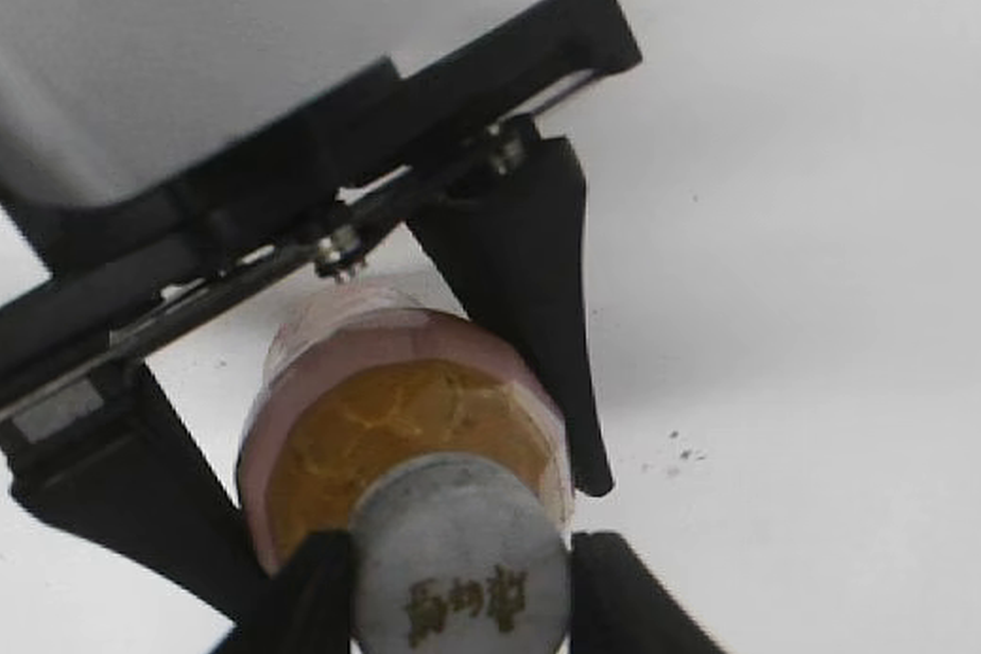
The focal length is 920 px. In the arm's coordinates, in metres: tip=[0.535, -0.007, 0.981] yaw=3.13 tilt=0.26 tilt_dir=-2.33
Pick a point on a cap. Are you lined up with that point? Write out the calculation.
Cap: at (464, 603)
Going straight down, the gripper lands at: (464, 603)
Error right in the image: about -0.001 m
Error up in the image: about 0.004 m
Image right, in the arm's axes = (cos(yaw), sin(yaw)) = (cos(3.13), sin(3.13)) = (-1.000, 0.012)
Image up, in the arm's axes = (-sin(yaw), cos(yaw)) = (-0.012, -1.000)
Move = error right * image right + error up * image up = -0.001 * (-1.000, 0.012) + 0.004 * (-0.012, -1.000) = (0.001, -0.004) m
New position = tip + move = (0.535, -0.007) + (0.001, -0.004) = (0.536, -0.011) m
Distance to move = sqrt(0.001^2 + (-0.004)^2) = 0.004 m
Lined up (within 0.02 m)? 0.004 < 0.02, so yes
